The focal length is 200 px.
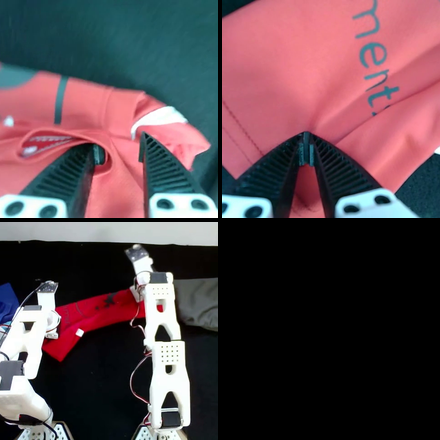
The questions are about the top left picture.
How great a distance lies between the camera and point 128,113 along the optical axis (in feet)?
0.423

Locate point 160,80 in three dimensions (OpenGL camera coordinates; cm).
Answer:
(3.9, 2.2, -15.3)

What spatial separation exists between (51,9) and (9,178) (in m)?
0.111

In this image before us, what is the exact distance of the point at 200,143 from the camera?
14.2cm

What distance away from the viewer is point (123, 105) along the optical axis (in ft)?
0.423

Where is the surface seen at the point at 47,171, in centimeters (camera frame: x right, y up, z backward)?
(-2.8, -2.8, -9.4)

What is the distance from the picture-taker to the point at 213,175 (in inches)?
6.40

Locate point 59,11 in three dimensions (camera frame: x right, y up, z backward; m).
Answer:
(-0.033, 0.066, -0.141)

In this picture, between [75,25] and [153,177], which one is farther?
[75,25]

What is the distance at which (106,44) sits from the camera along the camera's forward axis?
147mm

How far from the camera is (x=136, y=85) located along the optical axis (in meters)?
0.152

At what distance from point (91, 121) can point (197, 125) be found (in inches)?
3.39

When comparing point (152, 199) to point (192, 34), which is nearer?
point (152, 199)

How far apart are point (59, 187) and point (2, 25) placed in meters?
0.113

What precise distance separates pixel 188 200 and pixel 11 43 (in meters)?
0.138

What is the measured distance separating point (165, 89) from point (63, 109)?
0.077 meters

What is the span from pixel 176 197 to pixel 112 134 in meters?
0.061

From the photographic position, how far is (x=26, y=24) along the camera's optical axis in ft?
0.459

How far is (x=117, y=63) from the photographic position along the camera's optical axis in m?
0.149

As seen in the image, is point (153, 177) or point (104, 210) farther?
point (104, 210)

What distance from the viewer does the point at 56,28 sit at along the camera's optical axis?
142mm
